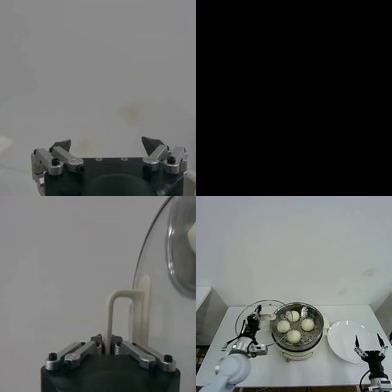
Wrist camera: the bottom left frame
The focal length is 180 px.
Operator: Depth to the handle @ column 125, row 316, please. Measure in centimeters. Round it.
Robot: Roughly 58cm from the viewpoint.
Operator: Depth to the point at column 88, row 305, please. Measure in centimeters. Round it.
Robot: Roughly 57cm from the viewpoint.
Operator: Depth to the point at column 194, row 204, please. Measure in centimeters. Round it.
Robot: Roughly 35cm from the viewpoint.
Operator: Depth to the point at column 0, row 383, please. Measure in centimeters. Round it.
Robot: Roughly 57cm from the viewpoint.
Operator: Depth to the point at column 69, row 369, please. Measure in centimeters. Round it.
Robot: Roughly 15cm from the viewpoint.
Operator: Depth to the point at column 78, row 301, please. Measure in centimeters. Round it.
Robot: Roughly 57cm from the viewpoint.
